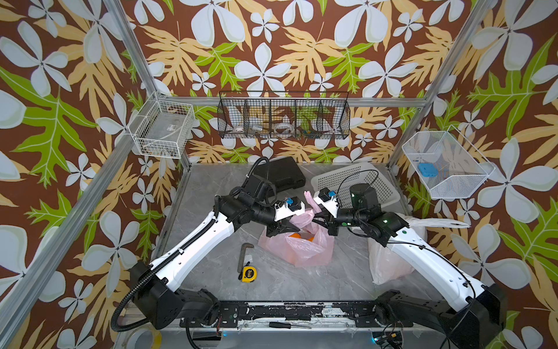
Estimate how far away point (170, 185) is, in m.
1.099
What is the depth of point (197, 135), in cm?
111.9
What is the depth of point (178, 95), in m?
0.947
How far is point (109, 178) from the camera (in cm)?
64.5
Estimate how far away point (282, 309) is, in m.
0.775
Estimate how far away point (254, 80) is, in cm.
89.2
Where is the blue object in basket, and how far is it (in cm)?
(427, 169), 84.2 cm
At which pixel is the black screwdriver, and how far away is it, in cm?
(275, 325), 72.8 cm
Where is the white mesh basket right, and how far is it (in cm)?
(449, 166), 83.3 cm
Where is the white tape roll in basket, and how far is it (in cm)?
(281, 127), 100.1 cm
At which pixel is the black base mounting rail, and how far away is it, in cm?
(312, 313), 76.8 cm
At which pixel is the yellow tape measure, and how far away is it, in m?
(248, 274), 0.826 m
